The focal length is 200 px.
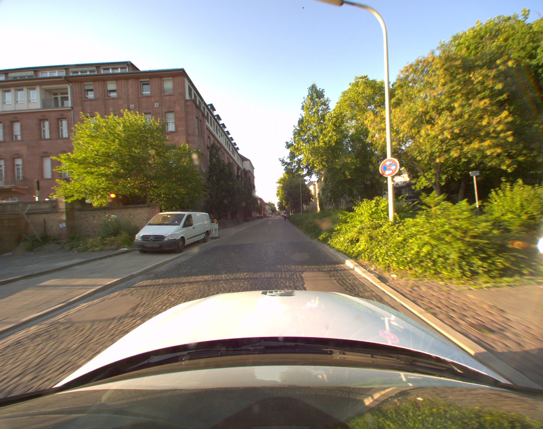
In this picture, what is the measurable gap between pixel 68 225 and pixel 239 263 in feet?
37.1

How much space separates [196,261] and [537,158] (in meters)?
16.4

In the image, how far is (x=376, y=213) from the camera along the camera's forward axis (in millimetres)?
9066

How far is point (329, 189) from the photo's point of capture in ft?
151

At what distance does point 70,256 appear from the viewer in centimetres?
984

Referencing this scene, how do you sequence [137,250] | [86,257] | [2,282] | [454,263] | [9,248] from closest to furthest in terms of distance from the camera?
[454,263], [2,282], [137,250], [86,257], [9,248]

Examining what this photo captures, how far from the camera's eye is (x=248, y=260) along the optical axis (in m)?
7.32

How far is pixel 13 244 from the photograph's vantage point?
1099 cm

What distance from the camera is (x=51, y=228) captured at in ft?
38.9

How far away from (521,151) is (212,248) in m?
16.2

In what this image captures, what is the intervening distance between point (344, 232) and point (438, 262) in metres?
4.93

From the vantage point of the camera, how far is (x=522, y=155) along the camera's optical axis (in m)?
10.5

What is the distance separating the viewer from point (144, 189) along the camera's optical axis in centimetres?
1411

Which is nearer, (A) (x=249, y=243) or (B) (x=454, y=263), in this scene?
(B) (x=454, y=263)

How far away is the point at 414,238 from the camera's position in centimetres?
521

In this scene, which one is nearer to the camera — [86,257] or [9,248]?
[86,257]

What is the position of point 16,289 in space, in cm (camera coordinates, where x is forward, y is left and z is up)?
(507, 646, -187)

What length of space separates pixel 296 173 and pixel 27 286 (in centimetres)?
2076

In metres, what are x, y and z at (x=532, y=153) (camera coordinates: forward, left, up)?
(10.14, -12.84, 2.95)

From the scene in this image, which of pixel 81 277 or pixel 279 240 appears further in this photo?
pixel 279 240

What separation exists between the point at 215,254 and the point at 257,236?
7.32m

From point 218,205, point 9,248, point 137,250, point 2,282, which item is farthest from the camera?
point 218,205

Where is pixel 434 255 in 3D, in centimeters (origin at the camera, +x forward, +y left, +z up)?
(461, -361, -94)
